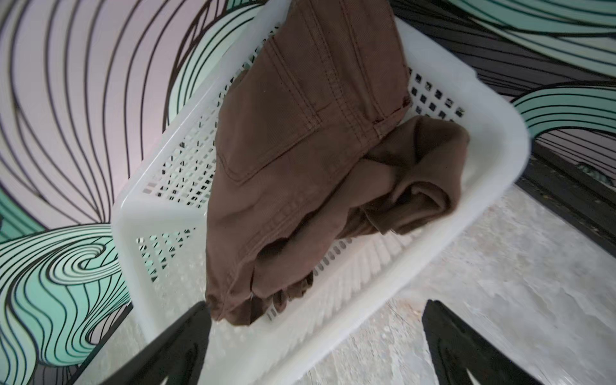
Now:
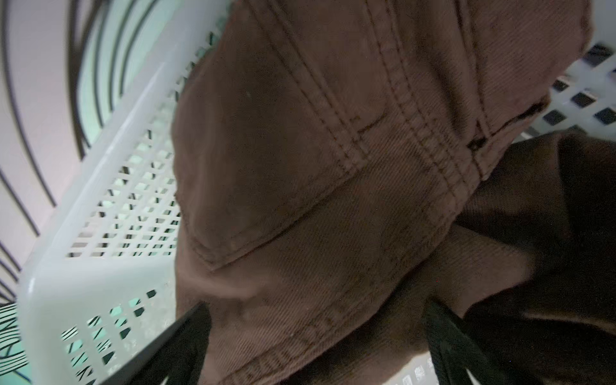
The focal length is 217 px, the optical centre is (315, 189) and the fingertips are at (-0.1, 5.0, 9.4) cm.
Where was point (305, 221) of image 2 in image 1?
[287, 153]
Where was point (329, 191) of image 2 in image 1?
[300, 139]
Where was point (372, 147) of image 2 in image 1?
[322, 119]
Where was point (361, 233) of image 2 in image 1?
[313, 159]
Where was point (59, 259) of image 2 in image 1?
[138, 192]
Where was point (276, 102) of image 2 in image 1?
[276, 95]
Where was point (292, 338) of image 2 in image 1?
[278, 212]
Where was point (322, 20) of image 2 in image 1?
[299, 60]
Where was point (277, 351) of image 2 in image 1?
[270, 221]
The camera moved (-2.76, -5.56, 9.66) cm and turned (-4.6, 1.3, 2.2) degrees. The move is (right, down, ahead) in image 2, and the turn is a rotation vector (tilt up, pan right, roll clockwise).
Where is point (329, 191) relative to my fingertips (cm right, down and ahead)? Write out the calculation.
Same point in image 1: (300, 139)
Lens distortion: small, but non-square pixels can throw off triangulation
Depth by eye ≈ 9.3 cm
Right of the camera = (x - centre x) * depth / focal length = (329 - 315) * 9.3 / 217 = 0.6 cm
Down from the camera = (y - centre y) * depth / focal length = (191 - 189) * 9.3 / 217 = 0.1 cm
From the fingertips = (right, down, depth) - fingertips = (0.6, 0.1, 9.3) - (-0.1, 5.0, 9.4) = (0.7, -4.9, -0.1) cm
Between the fingers? no
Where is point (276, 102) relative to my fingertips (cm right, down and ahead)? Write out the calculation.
Same point in image 1: (276, 95)
Lens distortion: small, but non-square pixels can throw off triangulation
Depth by eye ≈ 8.9 cm
Right of the camera ≈ -1.6 cm
Down from the camera ≈ -3.4 cm
From the fingertips = (right, down, depth) - fingertips = (-1.6, -3.4, 8.9) - (-0.1, 5.0, 9.4) = (-1.5, -8.4, -0.5) cm
Between the fingers? no
